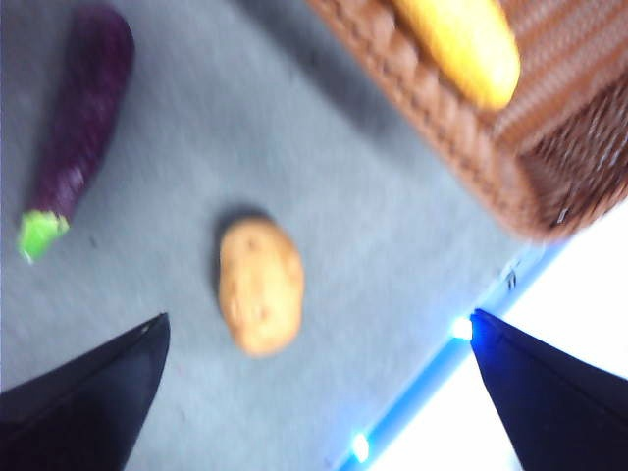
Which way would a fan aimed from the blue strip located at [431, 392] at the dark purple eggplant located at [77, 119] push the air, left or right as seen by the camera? Left.
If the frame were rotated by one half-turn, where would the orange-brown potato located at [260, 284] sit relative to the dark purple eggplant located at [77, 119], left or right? Left.
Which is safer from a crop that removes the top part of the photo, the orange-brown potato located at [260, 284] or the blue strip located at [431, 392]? The blue strip.
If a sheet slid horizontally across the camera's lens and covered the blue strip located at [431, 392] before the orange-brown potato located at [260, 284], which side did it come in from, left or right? Right.
